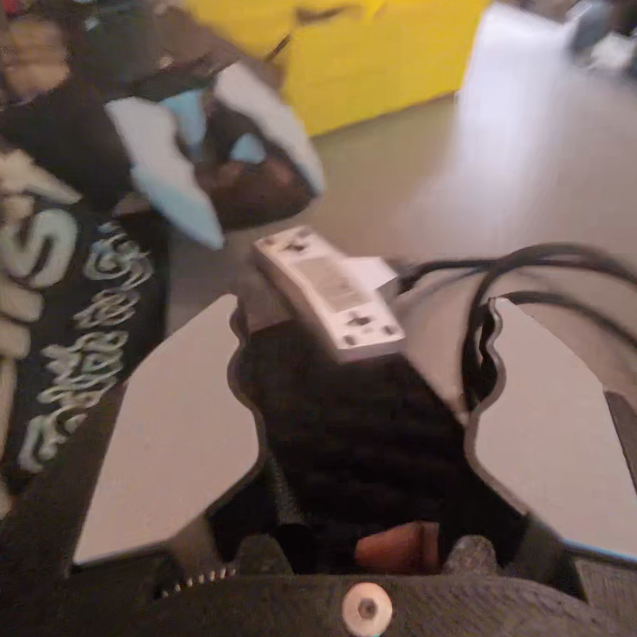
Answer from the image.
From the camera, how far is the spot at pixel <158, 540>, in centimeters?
~6.4 centimeters
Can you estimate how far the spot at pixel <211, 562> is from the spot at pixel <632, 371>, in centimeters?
~24.1 centimeters
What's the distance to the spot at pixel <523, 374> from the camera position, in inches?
~3.5 inches
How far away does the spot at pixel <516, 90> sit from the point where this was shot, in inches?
~20.9 inches
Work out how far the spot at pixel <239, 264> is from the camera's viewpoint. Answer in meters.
~0.301 meters
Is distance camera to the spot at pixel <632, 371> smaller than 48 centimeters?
yes
